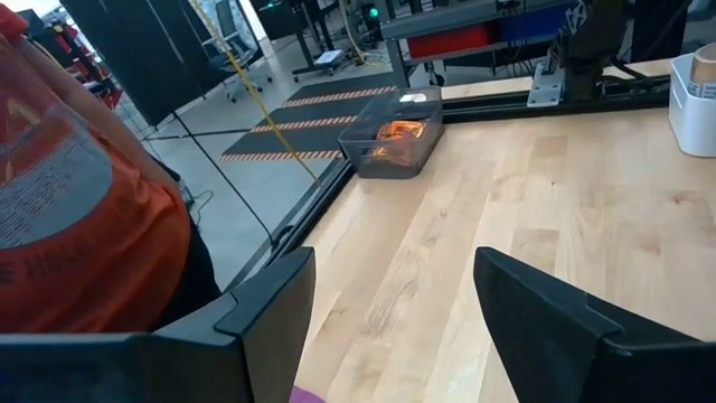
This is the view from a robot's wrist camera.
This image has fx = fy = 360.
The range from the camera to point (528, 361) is 0.079 meters.
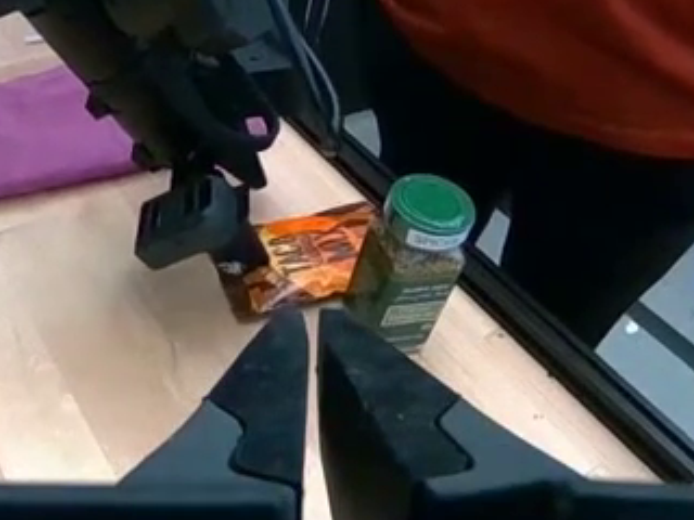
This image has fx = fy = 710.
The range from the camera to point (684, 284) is 1.927 meters.
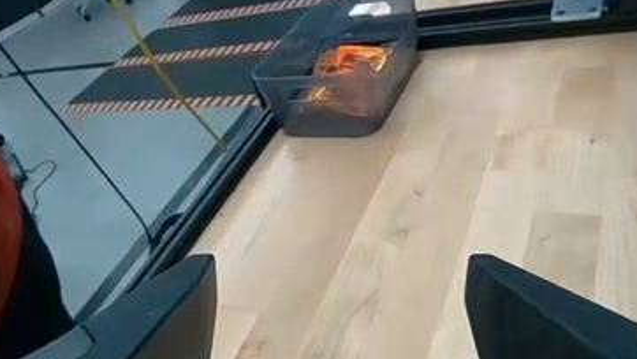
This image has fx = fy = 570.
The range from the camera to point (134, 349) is 0.067 meters.
